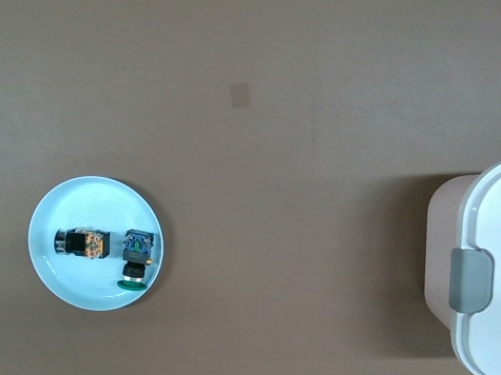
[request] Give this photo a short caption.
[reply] Two push-button-like electrical parts rest on a pale round plate, with a lidded container at the edge of a brown surface.
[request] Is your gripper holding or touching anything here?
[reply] No gripper can be seen in this view, and nothing appears to be held.
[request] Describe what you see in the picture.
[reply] A plain brown surface is seen from above, with a pale blue-white round plate on the left carrying two small dark mechanical or electrical parts, one with a green end, and a white container with a grey latch partly in view on the right.
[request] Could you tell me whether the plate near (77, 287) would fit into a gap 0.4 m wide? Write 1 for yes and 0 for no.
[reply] 1
